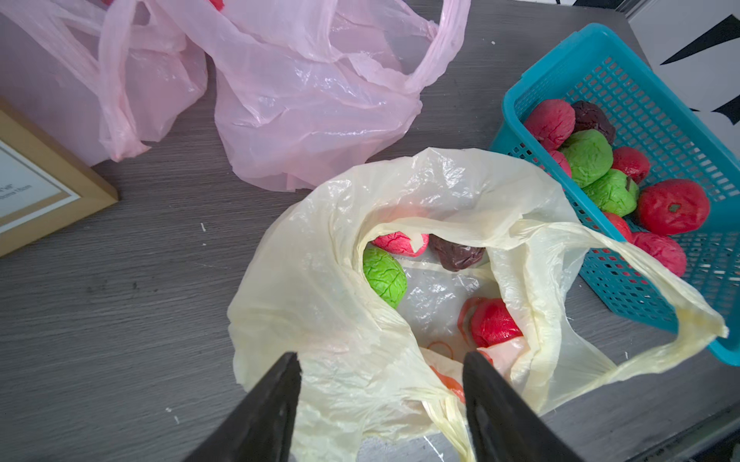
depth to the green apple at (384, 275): 23.3 cm.
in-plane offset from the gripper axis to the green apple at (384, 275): 0.9 cm to the right, 5.6 cm down.
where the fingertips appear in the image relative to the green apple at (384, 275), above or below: Below.
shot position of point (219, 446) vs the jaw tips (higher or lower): Lower.
